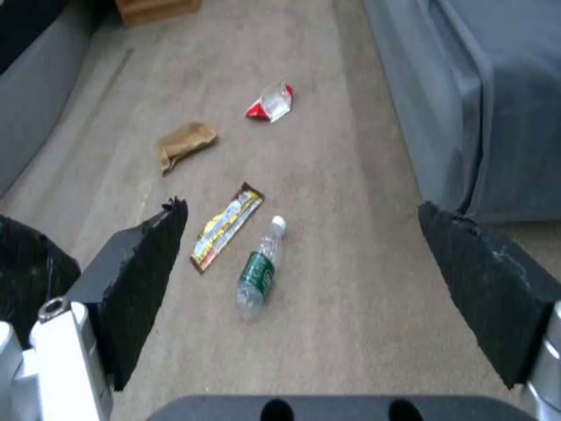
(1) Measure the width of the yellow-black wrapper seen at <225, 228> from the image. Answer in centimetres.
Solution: 7.3
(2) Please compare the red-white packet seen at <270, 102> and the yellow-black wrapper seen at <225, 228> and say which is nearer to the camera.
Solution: yellow-black wrapper
